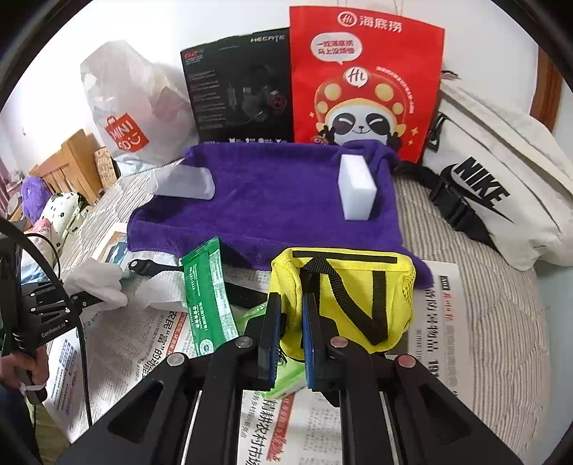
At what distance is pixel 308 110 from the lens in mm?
318

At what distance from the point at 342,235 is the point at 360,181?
0.068 metres

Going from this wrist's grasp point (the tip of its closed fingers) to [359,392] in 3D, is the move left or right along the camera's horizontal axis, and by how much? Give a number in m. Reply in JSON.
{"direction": "right", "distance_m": 0.020}

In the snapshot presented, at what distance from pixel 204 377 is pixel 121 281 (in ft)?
0.858

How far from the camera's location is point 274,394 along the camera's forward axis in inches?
5.44

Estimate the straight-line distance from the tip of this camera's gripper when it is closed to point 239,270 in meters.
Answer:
0.124

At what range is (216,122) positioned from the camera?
374 mm

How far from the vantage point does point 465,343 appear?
0.161 metres

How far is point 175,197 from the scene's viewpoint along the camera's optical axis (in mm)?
304

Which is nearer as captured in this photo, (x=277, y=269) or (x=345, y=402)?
(x=345, y=402)

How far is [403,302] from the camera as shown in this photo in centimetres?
12.1

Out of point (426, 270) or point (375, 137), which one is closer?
point (426, 270)

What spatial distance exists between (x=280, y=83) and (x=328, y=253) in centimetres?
31.5

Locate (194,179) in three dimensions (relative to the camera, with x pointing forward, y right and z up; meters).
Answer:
(0.315, -0.153, 0.102)

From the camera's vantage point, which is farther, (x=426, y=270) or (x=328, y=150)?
(x=328, y=150)

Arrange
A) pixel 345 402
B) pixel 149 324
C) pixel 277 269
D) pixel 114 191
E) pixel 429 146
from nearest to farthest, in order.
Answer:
pixel 345 402
pixel 277 269
pixel 149 324
pixel 429 146
pixel 114 191

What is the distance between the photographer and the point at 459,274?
0.702 feet

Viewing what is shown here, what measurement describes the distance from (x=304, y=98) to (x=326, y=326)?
1.132 feet

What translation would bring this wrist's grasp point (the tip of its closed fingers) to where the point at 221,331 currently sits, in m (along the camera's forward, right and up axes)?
(0.042, -0.061, -0.039)

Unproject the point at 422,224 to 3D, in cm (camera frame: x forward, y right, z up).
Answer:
(26.8, 18.4, 2.6)

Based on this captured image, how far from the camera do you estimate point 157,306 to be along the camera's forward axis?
0.197 metres

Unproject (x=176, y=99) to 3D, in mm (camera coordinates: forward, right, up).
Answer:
(336, -238, 298)

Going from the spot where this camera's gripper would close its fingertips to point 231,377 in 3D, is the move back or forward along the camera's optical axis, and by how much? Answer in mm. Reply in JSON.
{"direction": "back", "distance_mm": 68}

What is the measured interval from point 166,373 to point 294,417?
0.451ft

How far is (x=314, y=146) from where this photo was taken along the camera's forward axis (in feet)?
1.090

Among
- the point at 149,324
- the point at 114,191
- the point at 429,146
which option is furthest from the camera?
the point at 114,191

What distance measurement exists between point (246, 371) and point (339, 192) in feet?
0.914
